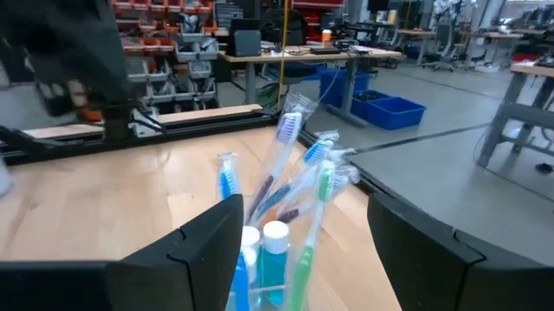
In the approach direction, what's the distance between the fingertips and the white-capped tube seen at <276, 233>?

about 11.1 centimetres

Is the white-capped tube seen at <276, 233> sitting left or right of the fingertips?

left

